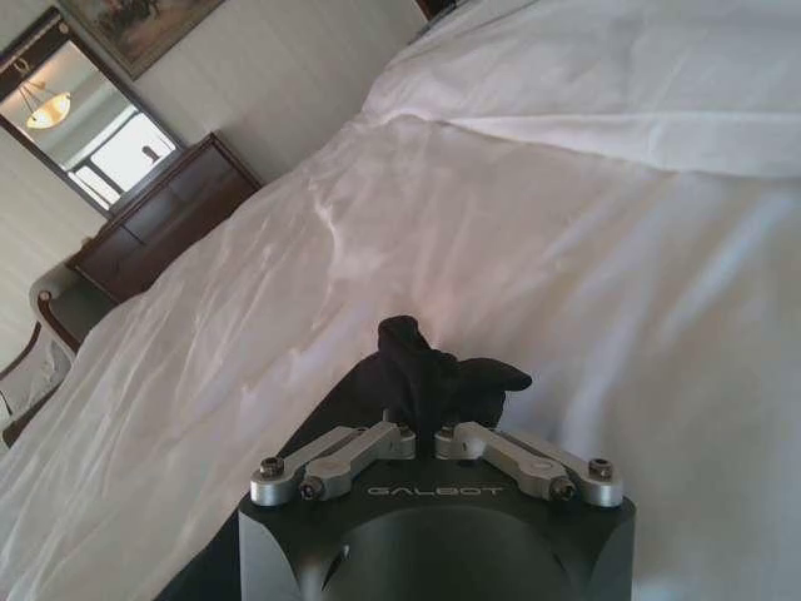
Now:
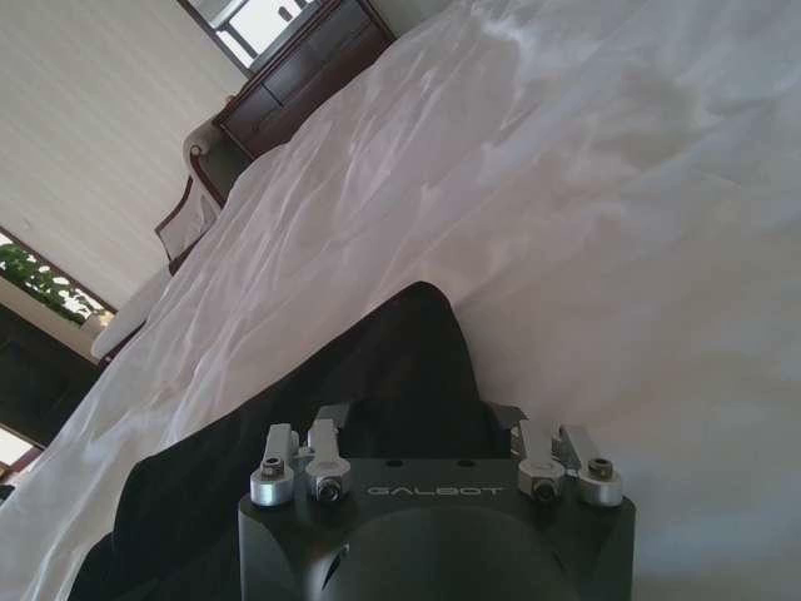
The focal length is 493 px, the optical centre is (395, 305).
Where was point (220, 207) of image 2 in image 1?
[73, 355]
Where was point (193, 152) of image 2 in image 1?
[42, 297]
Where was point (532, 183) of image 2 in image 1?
[324, 397]
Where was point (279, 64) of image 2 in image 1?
[141, 206]
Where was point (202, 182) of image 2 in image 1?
[52, 327]
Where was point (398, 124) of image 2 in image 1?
[236, 304]
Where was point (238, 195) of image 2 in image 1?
[89, 351]
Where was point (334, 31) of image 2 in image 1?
[196, 177]
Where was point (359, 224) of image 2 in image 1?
[190, 421]
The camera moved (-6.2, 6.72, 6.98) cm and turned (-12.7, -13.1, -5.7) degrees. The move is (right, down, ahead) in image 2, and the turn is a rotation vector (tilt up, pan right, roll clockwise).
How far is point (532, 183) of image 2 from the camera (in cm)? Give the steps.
Match in image 1: (324, 397)
Lens distortion: small
Without the rotation = (324, 397) rotated by (12.7, 13.1, 5.7) degrees = (435, 284)
Disparity in y = 284 - 183 = 101 px
Pixels from centre = 284 - 305 = -21 px
Depth = (focal length · move down - pixels from centre · move ahead) / disparity = (493 · 6.72 - (-21) · 6.98) / 101 = (3312.96 - (-146.58)) / 101 = 3459.54 / 101 = 34.3 cm
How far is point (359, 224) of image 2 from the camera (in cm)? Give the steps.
Match in image 1: (190, 421)
Lens distortion: small
Without the rotation = (190, 421) rotated by (12.7, 13.1, 5.7) degrees = (312, 292)
Disparity in y = 292 - 224 = 68 px
Pixels from centre = 292 - 305 = -13 px
Depth = (focal length · move down - pixels from centre · move ahead) / disparity = (493 · 6.72 - (-13) · 6.98) / 68 = (3312.96 - (-90.74)) / 68 = 3403.7 / 68 = 50.1 cm
